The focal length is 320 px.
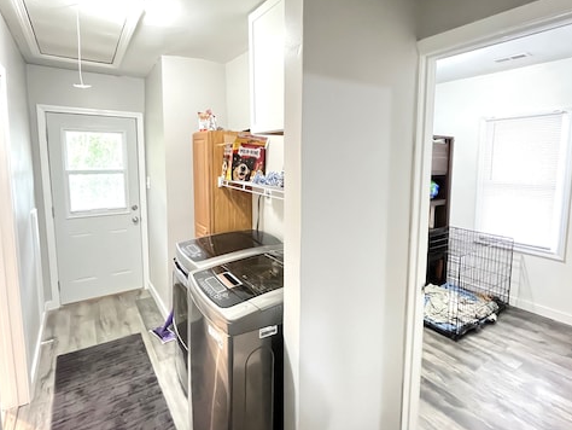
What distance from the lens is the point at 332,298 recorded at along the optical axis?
131cm

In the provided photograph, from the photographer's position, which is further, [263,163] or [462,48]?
[263,163]

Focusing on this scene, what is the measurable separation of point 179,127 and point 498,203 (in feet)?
10.9

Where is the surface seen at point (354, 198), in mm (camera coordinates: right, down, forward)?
(277, -69, 1285)

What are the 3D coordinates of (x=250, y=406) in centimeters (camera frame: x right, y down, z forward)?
(-14, 75, 136)

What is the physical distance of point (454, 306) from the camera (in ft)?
10.4

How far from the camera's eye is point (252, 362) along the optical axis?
4.39ft

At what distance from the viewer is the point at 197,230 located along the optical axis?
2.68 meters

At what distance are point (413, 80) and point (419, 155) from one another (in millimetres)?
331

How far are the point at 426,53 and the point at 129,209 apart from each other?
11.2 feet

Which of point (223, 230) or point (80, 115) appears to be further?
point (80, 115)

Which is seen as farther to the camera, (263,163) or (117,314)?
(117,314)

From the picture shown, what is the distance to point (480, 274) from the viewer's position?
3556 mm

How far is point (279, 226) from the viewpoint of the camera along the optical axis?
2282 millimetres

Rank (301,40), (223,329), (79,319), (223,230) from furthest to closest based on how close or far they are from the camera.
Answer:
1. (79,319)
2. (223,230)
3. (223,329)
4. (301,40)

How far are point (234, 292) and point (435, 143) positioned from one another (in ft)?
9.21

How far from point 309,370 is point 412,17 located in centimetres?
152

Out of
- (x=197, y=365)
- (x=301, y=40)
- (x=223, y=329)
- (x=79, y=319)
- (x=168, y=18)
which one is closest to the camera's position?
(x=301, y=40)

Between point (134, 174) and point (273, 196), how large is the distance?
2.50 meters

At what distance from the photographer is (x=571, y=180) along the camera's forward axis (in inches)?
108

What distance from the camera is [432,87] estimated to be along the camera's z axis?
139cm

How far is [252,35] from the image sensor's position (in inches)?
71.2

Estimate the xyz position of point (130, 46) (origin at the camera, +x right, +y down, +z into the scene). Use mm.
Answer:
(-1183, -1297, 2438)
